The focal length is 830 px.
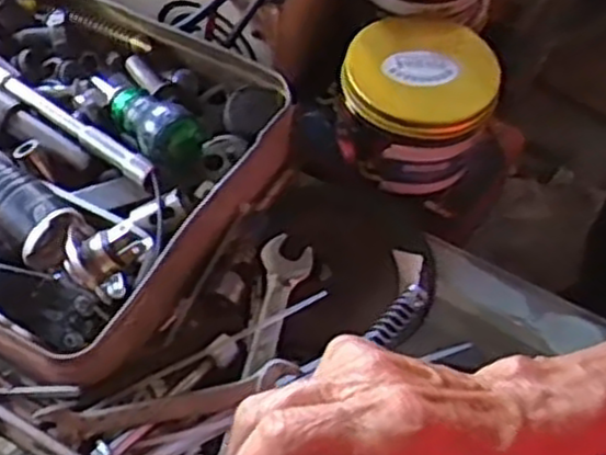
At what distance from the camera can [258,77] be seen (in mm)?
452

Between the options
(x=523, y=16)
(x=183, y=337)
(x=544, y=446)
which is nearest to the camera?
(x=544, y=446)

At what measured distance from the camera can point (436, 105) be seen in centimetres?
46.0

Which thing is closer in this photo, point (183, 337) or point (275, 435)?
point (275, 435)

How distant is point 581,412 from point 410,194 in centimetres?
17.2

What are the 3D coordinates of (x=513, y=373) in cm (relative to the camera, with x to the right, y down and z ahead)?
(8.4, 5.8, 34.9)

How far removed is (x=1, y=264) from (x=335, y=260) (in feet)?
0.558

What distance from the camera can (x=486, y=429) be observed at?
0.308 m

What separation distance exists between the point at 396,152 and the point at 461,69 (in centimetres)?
5.5

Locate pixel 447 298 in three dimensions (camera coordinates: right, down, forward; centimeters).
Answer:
(7.5, 3.7, 45.1)

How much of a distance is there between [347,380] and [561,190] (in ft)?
1.229

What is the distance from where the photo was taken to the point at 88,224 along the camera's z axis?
0.397m

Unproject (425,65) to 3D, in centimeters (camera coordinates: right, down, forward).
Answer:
(6.4, -8.6, 44.8)

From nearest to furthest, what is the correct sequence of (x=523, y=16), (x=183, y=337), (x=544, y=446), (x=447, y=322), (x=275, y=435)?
(x=275, y=435)
(x=544, y=446)
(x=183, y=337)
(x=447, y=322)
(x=523, y=16)

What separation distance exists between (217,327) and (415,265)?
0.361 ft

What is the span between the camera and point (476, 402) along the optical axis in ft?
1.043

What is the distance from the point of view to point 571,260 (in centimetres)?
61.3

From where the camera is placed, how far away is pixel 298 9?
46.8cm

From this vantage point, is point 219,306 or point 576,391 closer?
point 576,391

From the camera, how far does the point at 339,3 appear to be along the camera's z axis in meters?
0.507

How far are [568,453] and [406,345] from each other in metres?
0.134

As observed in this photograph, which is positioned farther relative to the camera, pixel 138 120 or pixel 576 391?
pixel 138 120

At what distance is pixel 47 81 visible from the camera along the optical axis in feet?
1.512
